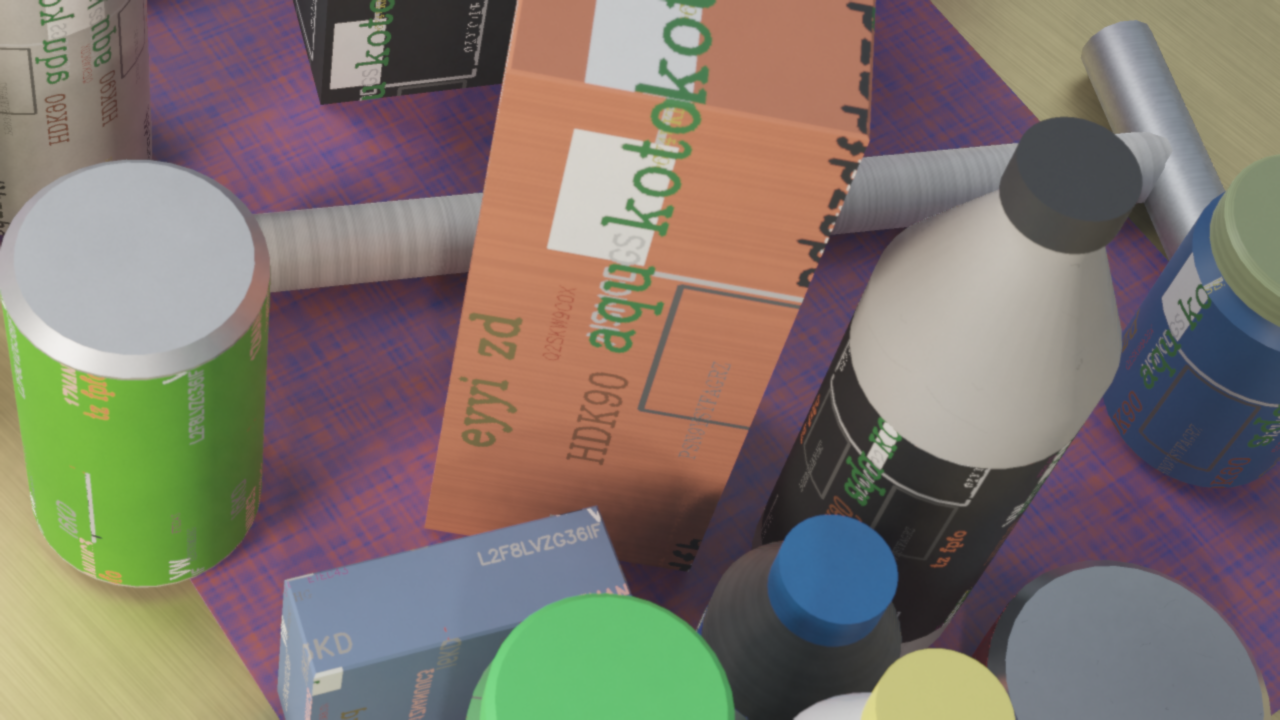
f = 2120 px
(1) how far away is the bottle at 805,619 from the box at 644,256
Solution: 0.097 m
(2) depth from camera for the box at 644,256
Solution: 0.509 m
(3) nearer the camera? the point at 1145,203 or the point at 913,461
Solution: The point at 913,461
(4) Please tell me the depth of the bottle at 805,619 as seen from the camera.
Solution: 0.517 m
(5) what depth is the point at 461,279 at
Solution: 0.684 m
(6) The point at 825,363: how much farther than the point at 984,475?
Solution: 0.154 m
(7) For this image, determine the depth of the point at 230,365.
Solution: 0.527 m
